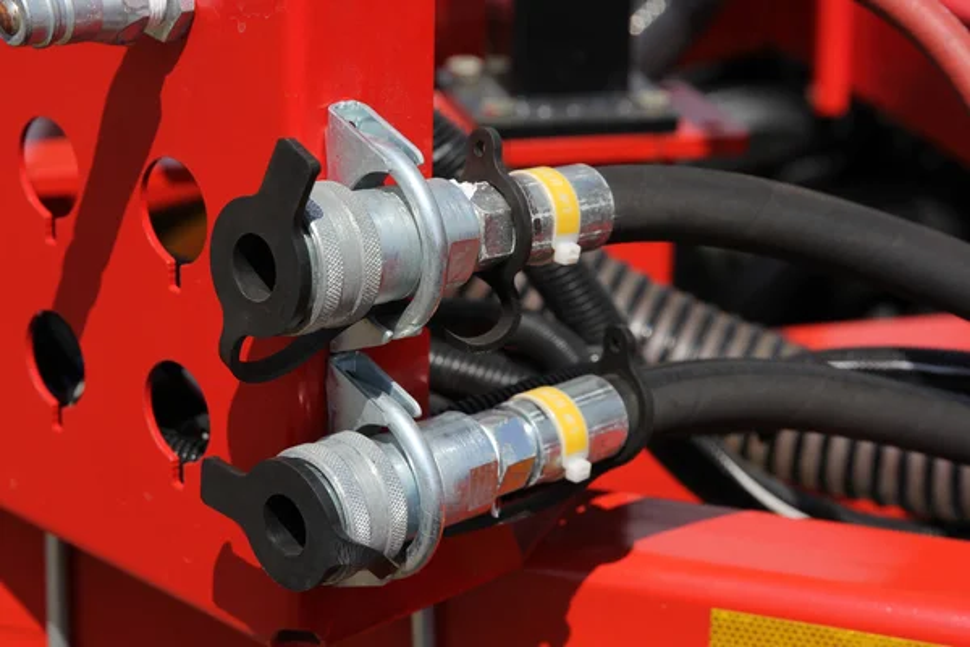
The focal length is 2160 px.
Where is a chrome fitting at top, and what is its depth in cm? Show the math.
Pixel: (385, 240)
Edges: (214, 279), (611, 194)
Size in pixels = √((611 - 214)² + (279 - 194)²) = 406 px
Real size ≈ 11.4 cm
Depth = focal length × real size / size in pixels = 2160 × 11.4 / 406 = 60.7 cm
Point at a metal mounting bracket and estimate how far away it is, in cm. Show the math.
Pixel: (369, 169)
Edges: (366, 104), (414, 334)
Size in pixels = √((414 - 366)² + (334 - 104)²) = 235 px
Real size ≈ 6.7 cm
Depth = focal length × real size / size in pixels = 2160 × 6.7 / 235 = 61.6 cm
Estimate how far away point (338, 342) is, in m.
0.64
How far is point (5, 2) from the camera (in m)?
0.63
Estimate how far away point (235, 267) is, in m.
0.60
